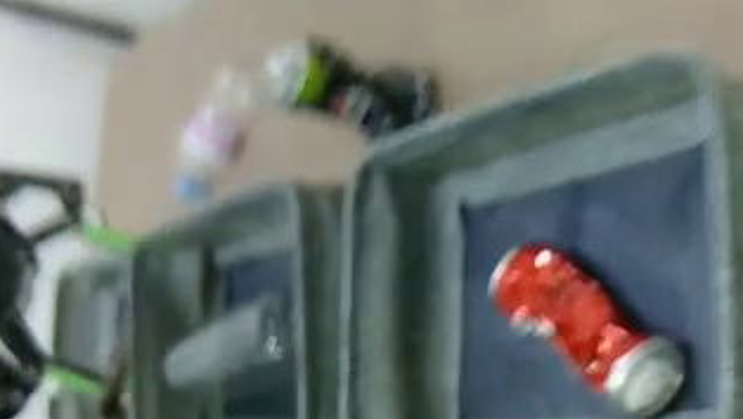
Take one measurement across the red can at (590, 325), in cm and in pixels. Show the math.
True size ~ 4.3 cm
Endpoints: (564, 356), (612, 300)
Apparent size = sqrt((612 - 564)**2 + (356 - 300)**2) = 74 px
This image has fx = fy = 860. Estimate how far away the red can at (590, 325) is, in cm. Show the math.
Distance = focal length * true size / apparent size = 860 * 4.3 / 74 = 50.0 cm
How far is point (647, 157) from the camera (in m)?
0.51
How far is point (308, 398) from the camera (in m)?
0.60
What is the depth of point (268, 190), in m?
0.67
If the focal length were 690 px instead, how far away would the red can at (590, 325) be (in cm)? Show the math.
Distance = focal length * true size / apparent size = 690 * 4.3 / 74 = 40.1 cm
